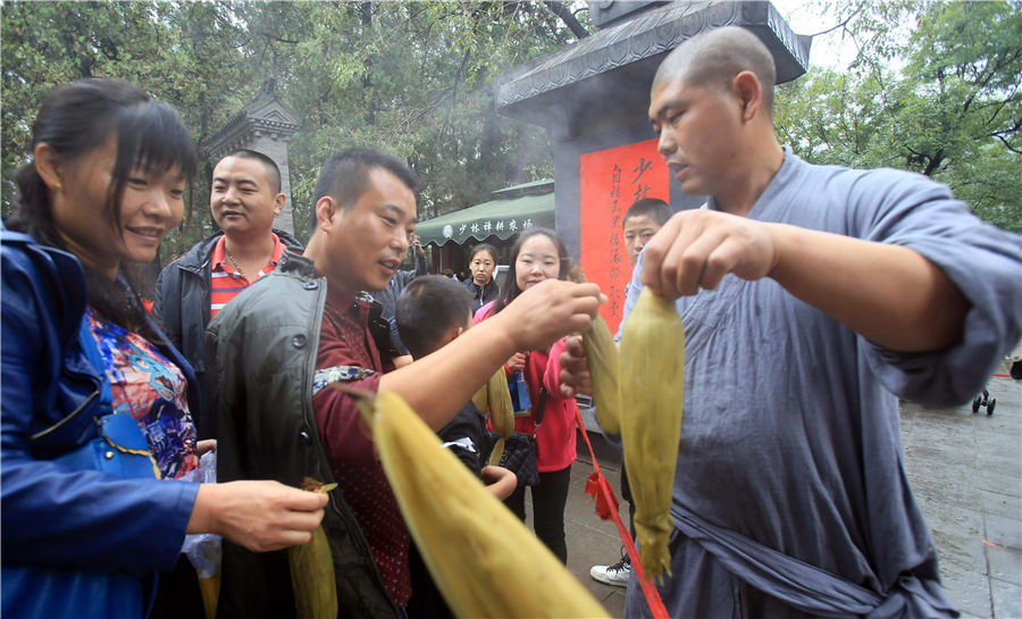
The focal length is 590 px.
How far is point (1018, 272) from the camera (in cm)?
76.6
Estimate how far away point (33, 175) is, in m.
0.920
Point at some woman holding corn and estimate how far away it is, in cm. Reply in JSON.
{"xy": [543, 391], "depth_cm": 202.0}
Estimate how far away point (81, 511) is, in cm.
79.2
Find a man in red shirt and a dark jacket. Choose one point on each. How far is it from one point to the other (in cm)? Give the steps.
Man in red shirt: pixel (353, 360), depth ≈ 96.4 cm
Dark jacket: pixel (193, 307), depth ≈ 178.3 cm
Offset in the image plane ≈ 71.2 cm
Depth offset = 178.3 - 96.4 = 81.9 cm
Total distance = √(offset in the image plane² + depth offset²) = √(71.2² + 81.9²) = 108.5 cm
